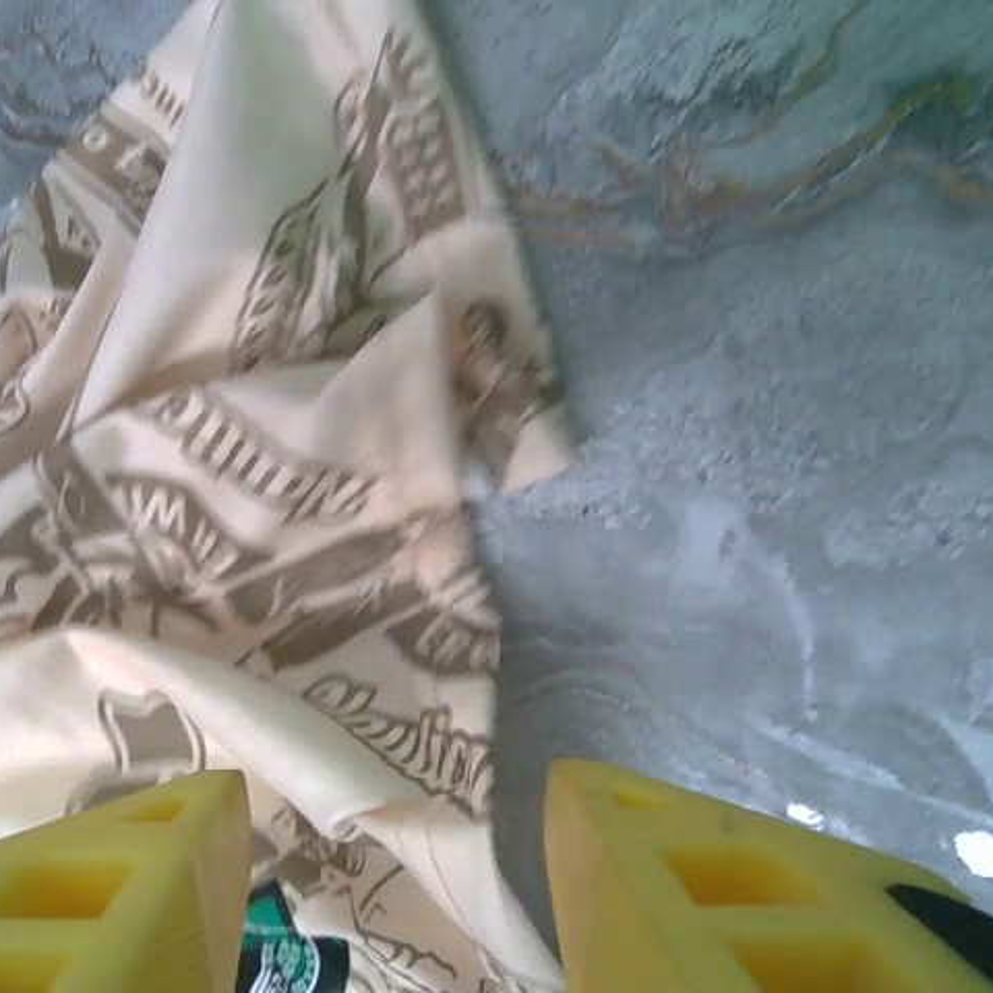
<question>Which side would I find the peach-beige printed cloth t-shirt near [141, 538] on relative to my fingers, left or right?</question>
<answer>left</answer>
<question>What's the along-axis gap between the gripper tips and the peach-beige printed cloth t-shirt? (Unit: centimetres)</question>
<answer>8 cm</answer>
